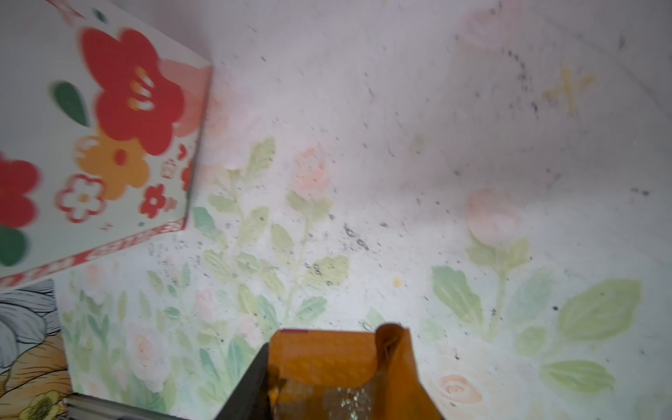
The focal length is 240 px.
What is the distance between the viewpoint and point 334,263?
234 millimetres

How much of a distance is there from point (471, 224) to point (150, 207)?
0.965ft

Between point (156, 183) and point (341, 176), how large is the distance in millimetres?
182

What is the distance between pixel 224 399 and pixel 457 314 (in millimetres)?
312

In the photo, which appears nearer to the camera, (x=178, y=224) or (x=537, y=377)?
(x=537, y=377)

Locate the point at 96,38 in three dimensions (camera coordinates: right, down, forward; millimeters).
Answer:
(-165, -123, 168)

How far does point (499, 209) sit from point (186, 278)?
1.200 feet

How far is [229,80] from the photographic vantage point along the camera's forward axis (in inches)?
10.55

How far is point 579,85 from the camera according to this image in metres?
0.154

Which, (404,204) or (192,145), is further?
(192,145)

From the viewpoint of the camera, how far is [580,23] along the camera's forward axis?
0.152 m

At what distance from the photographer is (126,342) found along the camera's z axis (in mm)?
401

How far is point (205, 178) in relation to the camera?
11.58 inches

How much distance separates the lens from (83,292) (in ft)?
1.473

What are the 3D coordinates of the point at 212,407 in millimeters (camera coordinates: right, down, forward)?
(-161, 239, 325)

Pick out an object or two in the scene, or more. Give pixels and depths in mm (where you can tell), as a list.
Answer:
- bag [91, 127]: 170 mm
- small orange wrapper [327, 356]

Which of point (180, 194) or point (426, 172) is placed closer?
point (426, 172)

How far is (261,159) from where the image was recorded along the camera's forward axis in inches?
10.18
